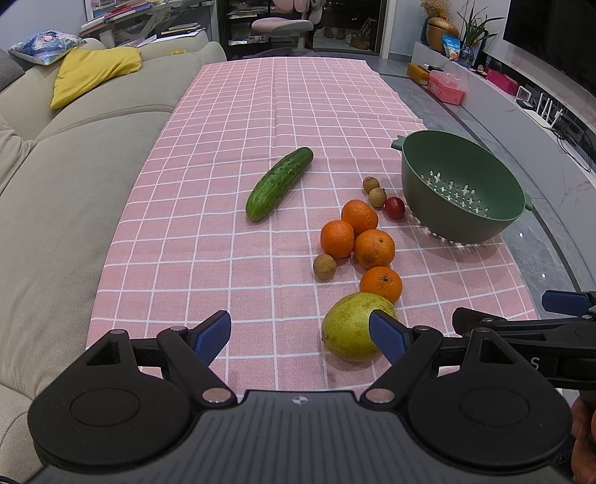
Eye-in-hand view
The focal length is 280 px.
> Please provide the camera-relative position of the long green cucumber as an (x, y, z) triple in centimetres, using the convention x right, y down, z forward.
(-3.3, -8.7, 35.7)
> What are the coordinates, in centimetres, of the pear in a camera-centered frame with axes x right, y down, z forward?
(3.6, 6.7, 22.4)
